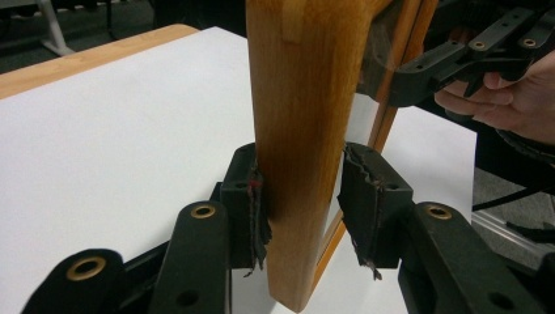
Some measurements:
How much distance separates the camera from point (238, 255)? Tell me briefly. Relative to the camera, point (238, 255) sits at a depth of 80 mm.
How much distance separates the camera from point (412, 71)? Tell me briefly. Relative to the camera, point (412, 71) sits at a depth of 144 mm.
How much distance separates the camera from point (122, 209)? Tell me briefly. Relative to the camera, point (122, 209) sits at a depth of 242 mm.
